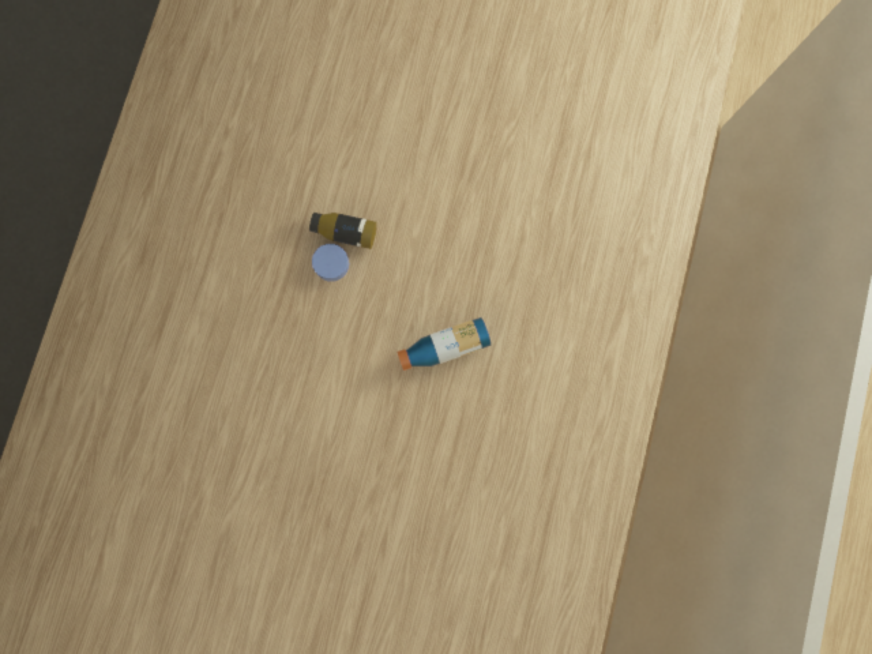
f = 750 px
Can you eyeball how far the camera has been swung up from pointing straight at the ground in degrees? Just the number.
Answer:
8
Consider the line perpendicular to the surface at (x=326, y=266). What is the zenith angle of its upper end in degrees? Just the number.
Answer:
0
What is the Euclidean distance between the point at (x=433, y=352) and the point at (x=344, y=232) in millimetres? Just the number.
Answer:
223
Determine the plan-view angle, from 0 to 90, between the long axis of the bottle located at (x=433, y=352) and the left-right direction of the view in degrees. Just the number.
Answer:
19
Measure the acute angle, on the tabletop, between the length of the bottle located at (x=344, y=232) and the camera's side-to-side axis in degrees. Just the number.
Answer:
13
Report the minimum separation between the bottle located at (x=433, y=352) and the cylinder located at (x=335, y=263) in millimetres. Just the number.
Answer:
143
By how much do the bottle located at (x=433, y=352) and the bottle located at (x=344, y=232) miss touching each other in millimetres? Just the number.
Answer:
155
